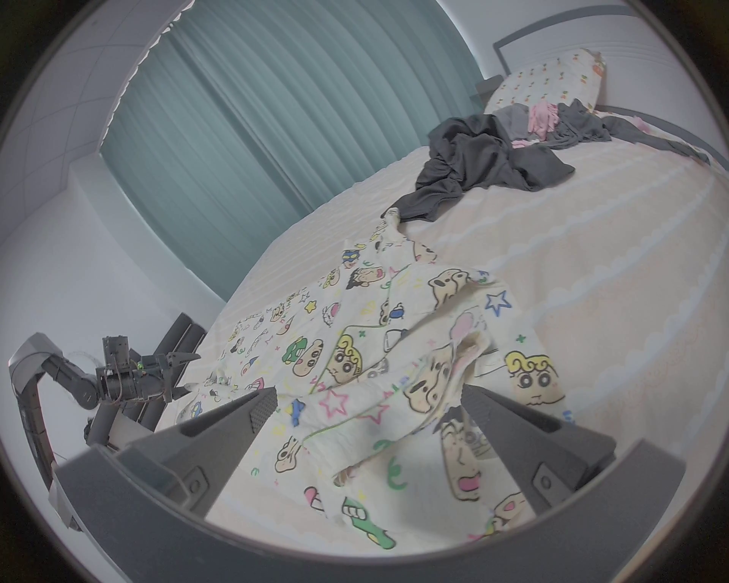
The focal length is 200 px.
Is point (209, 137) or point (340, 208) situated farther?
point (209, 137)

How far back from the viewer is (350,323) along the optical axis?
23.5 cm

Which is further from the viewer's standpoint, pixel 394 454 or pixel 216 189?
pixel 216 189

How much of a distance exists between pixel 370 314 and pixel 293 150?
1.516m

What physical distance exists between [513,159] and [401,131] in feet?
4.174

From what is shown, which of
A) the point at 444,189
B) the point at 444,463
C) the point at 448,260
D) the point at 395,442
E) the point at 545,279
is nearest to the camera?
the point at 444,463

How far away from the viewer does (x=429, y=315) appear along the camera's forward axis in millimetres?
184

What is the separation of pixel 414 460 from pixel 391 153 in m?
1.576

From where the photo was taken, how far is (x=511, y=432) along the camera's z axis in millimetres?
50

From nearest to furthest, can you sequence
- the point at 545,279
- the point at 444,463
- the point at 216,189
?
1. the point at 444,463
2. the point at 545,279
3. the point at 216,189

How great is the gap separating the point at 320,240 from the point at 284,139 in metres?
1.142

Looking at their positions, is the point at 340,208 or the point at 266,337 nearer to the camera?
the point at 266,337

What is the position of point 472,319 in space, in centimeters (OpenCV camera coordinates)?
(9.6, 2.5, 16.2)

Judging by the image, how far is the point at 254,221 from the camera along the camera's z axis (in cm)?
155.8

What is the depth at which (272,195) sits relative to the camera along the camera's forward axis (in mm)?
1408

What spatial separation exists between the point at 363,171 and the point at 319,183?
0.348 m

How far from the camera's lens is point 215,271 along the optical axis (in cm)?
190.3

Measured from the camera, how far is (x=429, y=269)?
0.197 meters

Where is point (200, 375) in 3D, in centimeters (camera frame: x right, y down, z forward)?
(-47.9, 24.4, 44.4)

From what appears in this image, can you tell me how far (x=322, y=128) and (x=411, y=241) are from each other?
141.5 centimetres

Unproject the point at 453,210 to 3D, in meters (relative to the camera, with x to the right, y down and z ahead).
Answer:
(0.148, -0.136, 0.296)

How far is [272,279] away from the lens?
2.068 ft

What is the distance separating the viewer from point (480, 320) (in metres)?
0.155
